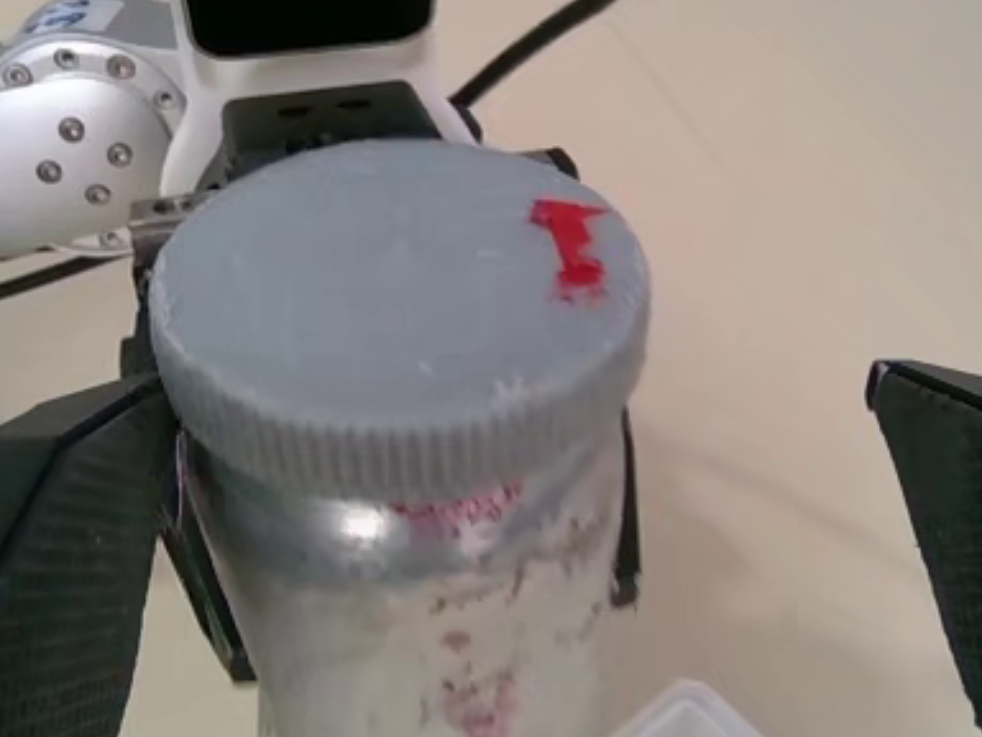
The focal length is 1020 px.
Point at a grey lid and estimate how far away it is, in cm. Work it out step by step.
Position in the image: (377, 331)
Edges: (152, 321), (645, 321)
Size in the image = 645 − 152 = 493 px
Physical size ≈ 4.3 cm
Depth = focal length × physical size ÷ size in the image = 1020 × 4.3 ÷ 493 = 8.9 cm
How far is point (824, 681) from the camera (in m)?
0.282
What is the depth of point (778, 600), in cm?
30.5
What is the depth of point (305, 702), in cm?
10.2
